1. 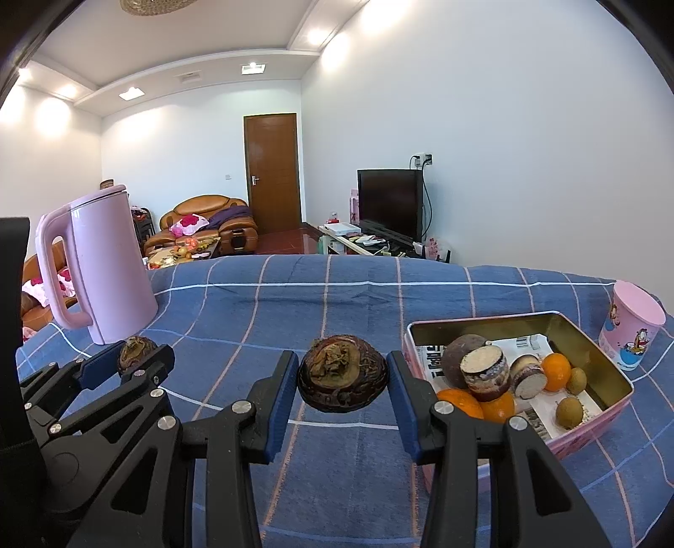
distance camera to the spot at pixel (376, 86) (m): 1.67
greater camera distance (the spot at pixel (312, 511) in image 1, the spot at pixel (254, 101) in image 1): spot at pixel (254, 101) in image 1
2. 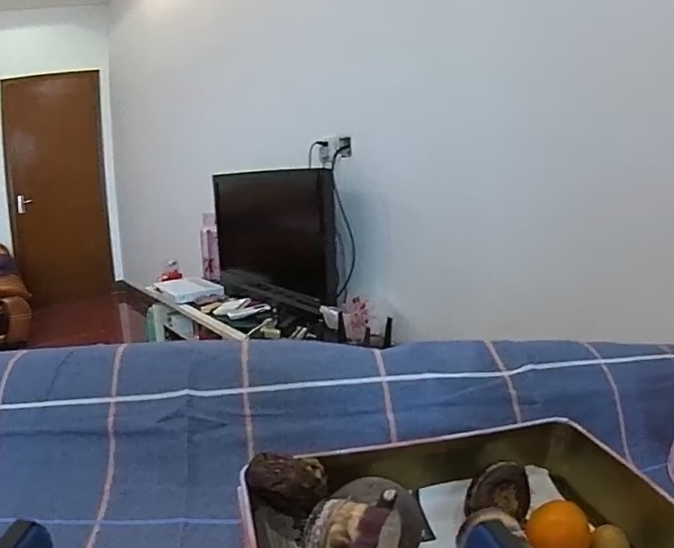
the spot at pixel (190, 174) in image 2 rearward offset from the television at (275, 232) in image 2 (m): 0.92
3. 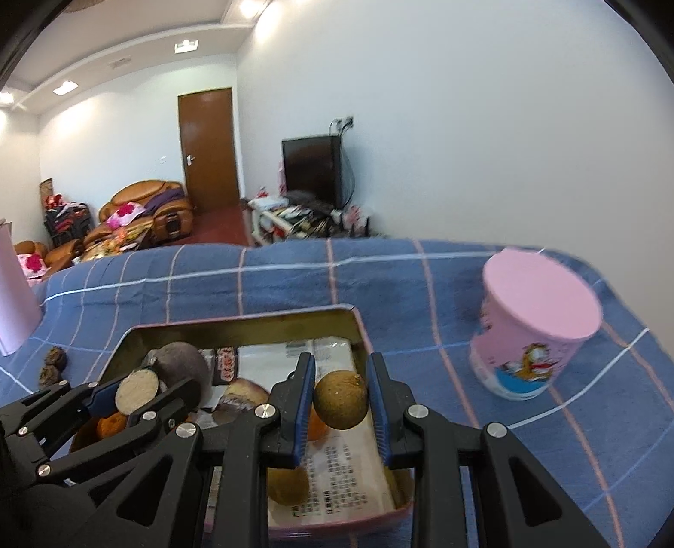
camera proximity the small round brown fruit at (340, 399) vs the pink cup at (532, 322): small round brown fruit
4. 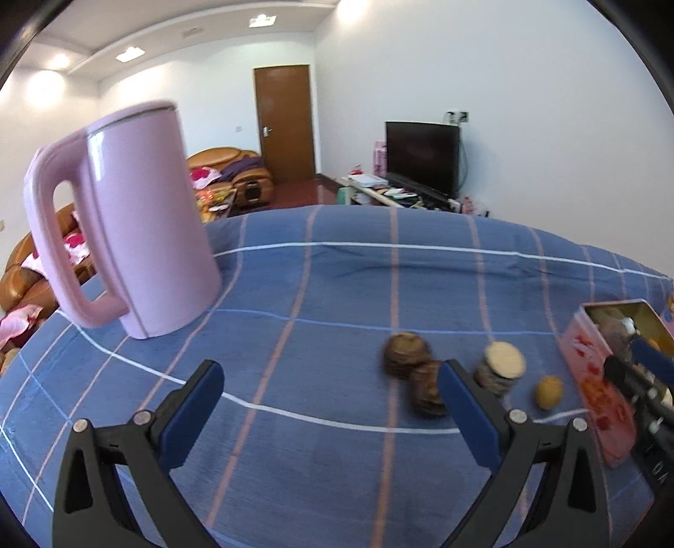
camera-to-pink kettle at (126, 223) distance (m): 0.16
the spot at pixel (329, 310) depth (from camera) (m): 0.23
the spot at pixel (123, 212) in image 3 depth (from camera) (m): 2.47
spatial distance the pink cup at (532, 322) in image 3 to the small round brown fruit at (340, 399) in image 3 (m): 0.12
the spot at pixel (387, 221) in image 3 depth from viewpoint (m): 1.36
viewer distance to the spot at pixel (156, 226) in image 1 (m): 3.31
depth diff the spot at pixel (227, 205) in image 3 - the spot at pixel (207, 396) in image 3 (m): 3.87
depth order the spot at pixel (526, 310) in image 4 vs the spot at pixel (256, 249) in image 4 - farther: spot at pixel (256, 249) in image 4
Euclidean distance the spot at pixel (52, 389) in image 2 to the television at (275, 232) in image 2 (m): 1.51
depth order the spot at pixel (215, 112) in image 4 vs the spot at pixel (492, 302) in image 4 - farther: spot at pixel (215, 112) in image 4
